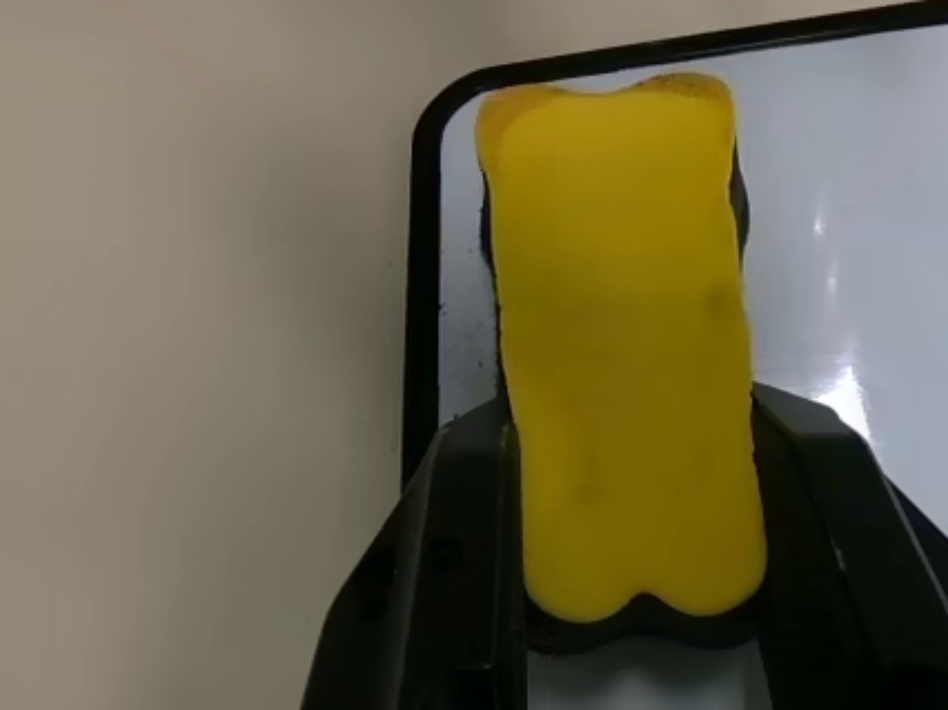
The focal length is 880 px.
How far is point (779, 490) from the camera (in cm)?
8.3
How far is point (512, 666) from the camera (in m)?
0.06
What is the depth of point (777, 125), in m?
0.12
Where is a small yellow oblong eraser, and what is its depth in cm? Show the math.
Location: (624, 361)
Opposite edges: (502, 373), (748, 354)
Size in the image = sqrt((748 - 502)^2 + (373 - 354)^2) = 247 px
Real size ≈ 2.6 cm
Depth = focal length * real size / size in the image = 880 * 2.6 / 247 = 9.3 cm
